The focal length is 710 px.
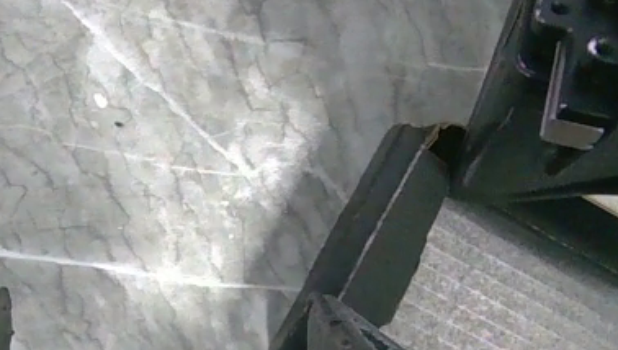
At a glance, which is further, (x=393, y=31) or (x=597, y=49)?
(x=393, y=31)

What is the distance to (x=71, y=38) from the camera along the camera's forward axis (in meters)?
0.197

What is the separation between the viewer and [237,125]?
0.215 metres

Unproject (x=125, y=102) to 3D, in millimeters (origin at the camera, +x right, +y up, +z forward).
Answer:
(-54, 21, 204)

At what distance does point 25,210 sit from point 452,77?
0.454 ft

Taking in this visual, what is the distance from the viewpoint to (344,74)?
0.736 ft

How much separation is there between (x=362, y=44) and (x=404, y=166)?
0.140 ft

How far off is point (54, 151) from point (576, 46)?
13.6 cm

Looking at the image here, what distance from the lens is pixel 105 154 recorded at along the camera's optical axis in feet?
0.666

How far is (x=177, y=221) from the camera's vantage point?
0.211 meters

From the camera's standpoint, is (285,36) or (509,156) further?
(285,36)

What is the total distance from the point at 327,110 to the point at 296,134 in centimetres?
1.2

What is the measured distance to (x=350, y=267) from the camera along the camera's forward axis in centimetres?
20.2

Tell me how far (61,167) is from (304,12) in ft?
0.284

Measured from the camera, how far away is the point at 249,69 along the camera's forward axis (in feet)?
0.704

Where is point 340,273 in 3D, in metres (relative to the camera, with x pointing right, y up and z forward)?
(0.008, -0.028, 0.203)

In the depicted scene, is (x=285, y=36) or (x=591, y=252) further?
(x=591, y=252)

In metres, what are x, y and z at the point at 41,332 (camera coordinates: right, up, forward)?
(-0.080, -0.048, 0.201)

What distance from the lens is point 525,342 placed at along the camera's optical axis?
254mm

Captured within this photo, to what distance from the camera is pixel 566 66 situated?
13.6 cm

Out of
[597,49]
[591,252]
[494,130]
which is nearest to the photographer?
[597,49]

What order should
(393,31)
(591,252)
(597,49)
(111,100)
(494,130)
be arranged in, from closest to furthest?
(597,49) < (494,130) < (111,100) < (393,31) < (591,252)

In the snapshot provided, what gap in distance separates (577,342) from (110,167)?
172mm
